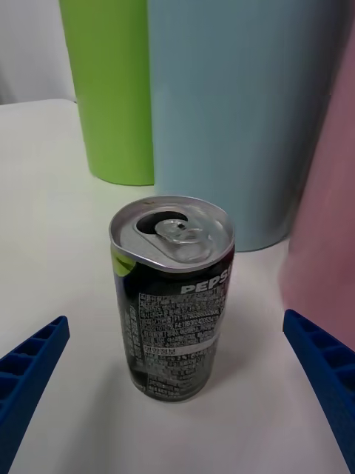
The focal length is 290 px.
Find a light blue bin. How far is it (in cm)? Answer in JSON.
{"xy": [242, 109], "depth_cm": 19.6}
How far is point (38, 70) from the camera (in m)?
0.866
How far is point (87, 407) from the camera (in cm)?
16.1
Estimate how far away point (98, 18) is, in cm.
26.9
